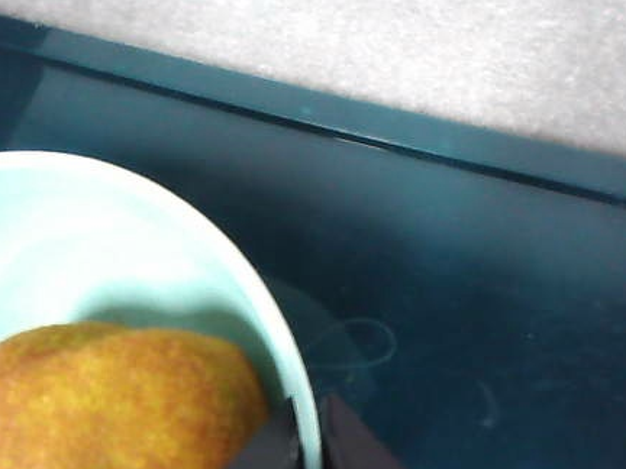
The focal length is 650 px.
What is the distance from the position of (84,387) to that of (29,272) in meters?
0.038

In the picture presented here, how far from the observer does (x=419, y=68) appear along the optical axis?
0.184 metres

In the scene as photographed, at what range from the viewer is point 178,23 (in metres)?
0.199

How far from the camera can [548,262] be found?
6.40 inches

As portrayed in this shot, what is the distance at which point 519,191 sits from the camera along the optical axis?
0.551 feet

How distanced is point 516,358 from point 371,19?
0.335ft

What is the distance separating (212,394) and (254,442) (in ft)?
0.081

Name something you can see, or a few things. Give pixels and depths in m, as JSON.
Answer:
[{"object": "ochre-brown fruit", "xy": [94, 452], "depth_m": 0.116}, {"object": "teal-green bowl", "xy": [9, 248], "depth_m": 0.140}]

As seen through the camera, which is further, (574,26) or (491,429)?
(574,26)

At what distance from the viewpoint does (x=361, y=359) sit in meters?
0.164

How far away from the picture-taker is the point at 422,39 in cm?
18.6

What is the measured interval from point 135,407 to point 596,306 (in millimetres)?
109

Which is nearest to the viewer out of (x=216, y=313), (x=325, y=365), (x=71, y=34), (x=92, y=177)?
(x=92, y=177)

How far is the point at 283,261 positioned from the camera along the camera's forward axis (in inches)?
6.83

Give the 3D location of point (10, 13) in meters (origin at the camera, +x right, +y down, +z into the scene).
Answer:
(-0.095, -0.069, 0.209)

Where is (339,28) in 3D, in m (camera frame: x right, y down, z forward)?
(0.008, -0.059, 0.190)

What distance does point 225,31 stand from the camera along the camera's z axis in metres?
0.196

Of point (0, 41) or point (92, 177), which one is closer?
point (92, 177)
